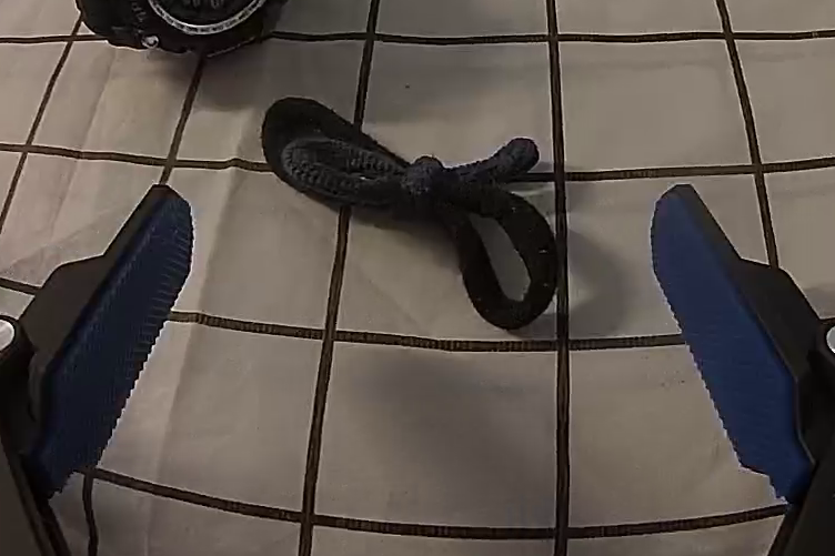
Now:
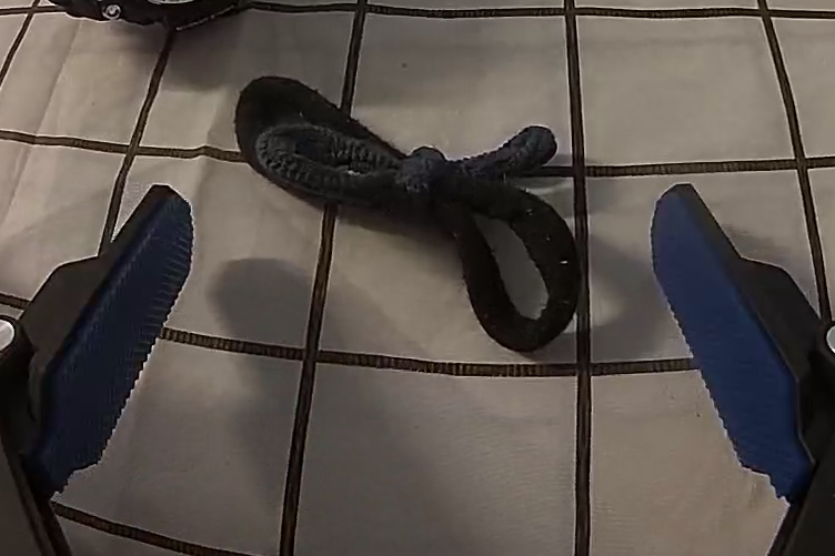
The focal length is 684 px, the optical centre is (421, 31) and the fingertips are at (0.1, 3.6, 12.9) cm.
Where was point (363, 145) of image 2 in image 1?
[373, 156]
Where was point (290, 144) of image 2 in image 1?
[311, 155]
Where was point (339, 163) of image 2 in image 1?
[353, 171]
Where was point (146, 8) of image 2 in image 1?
[180, 38]
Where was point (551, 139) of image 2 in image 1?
[534, 148]
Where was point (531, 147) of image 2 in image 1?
[516, 155]
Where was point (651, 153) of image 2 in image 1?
[624, 160]
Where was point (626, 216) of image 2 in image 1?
[602, 215]
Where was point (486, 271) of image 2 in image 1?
[479, 262]
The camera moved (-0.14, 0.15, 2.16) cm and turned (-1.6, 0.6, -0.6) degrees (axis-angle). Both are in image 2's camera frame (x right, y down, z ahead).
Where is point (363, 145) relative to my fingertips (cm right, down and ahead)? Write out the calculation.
Same point in image 1: (373, 156)
Lens distortion: small
Corrected for the turn = (373, 156) rotated by (1.6, -0.6, 0.6) degrees = (365, 136)
Shift in y = 136 - 145 = -9 px, too small to triangulate
Depth ≈ 12.3 cm
Right of the camera = (x - centre x) × depth / focal length = (363 - 421) × 12.3 / 684 = -1.0 cm
Down from the camera = (y - centre y) × depth / focal length = (145 - 31) × 12.3 / 684 = 2.1 cm
From the fingertips = (right, down, depth) - fingertips = (-1.0, 2.1, 12.3) - (0.1, 3.6, 12.9) = (-1.1, -1.5, -0.6) cm
Between the fingers? maybe
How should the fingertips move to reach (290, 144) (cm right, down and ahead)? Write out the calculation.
Same point in image 1: (311, 155)
Lens distortion: small
Corrected for the turn = (311, 155) rotated by (1.6, -0.6, 0.6) degrees = (303, 134)
Shift in x = 303 - 290 = 13 px
Pixels from centre = 303 - 421 = -118 px
Depth = (focal length × move right - pixels from centre × move ahead) / shift = (684 × (-0.14) - (-118) × 2.16) / 13 = (-95.76 - (-254.88)) / 13 = 159.12 / 13 = 12.2 cm
Right of the camera = (x - centre x) × depth / focal length = (290 - 421) × 12.2 / 684 = -2.3 cm
Down from the camera = (y - centre y) × depth / focal length = (144 - 31) × 12.2 / 684 = 2.0 cm
From the fingertips = (right, down, depth) - fingertips = (-2.3, 2.0, 12.2) - (0.1, 3.6, 12.9) = (-2.4, -1.6, -0.7) cm
Between the fingers? maybe
